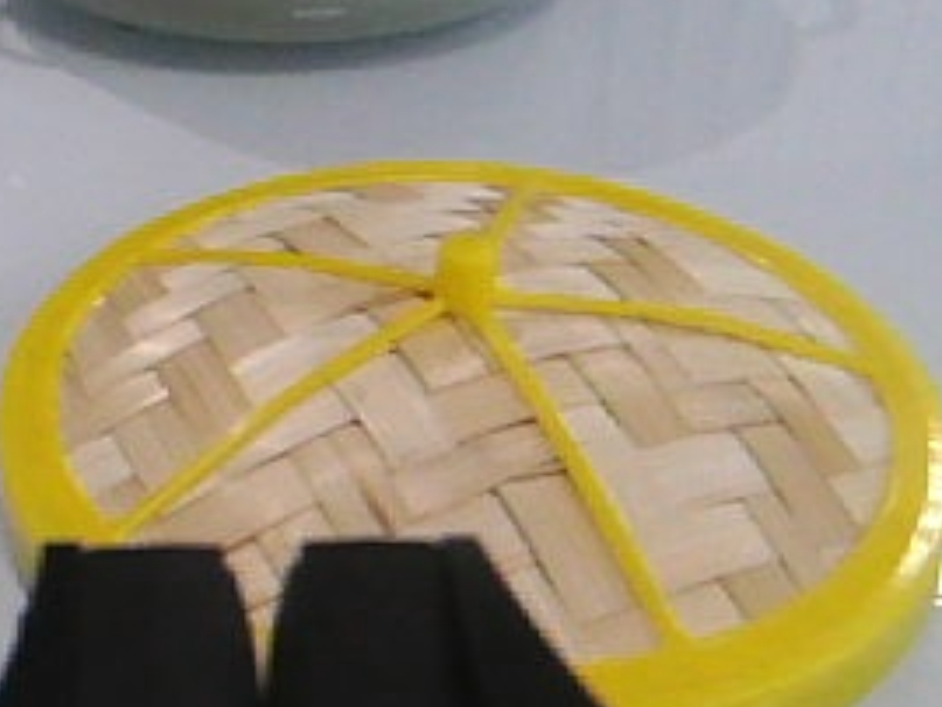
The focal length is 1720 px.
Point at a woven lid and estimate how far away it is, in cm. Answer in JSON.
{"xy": [579, 376], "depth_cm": 37.8}
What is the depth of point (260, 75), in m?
0.60
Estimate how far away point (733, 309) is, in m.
0.41
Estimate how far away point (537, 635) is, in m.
0.10
